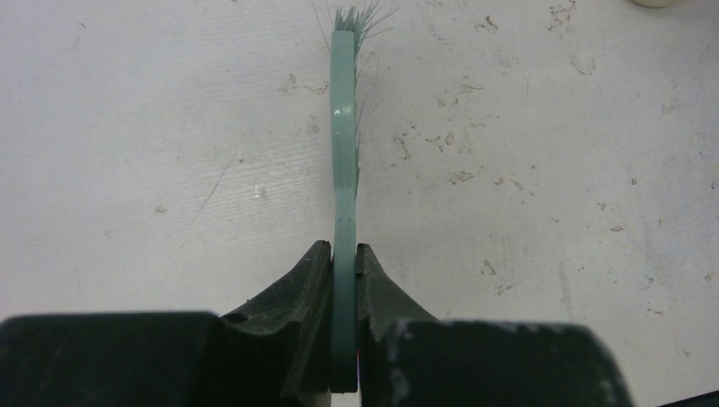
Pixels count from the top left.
> So how far is the point at (583, 186) from the point at (412, 273)? Give it in centimeters. Just the number.
16.8
> how far away is the point at (412, 273) from the camera in this shot
Give it in centimeters. Just the number.
29.6
> Say how far the point at (252, 28) is from the point at (281, 228). Give it in centimeters. Just the number.
16.1
> What's the range from the camera to the point at (154, 175)? Give it in centimeters. Just the number.
27.9
> Compared with the point at (281, 228), is the point at (188, 376) farther from the camera?
No
> What depth would a depth sensor at the camera report for the point at (252, 28)? Give it in centimeters. Just the number.
29.1
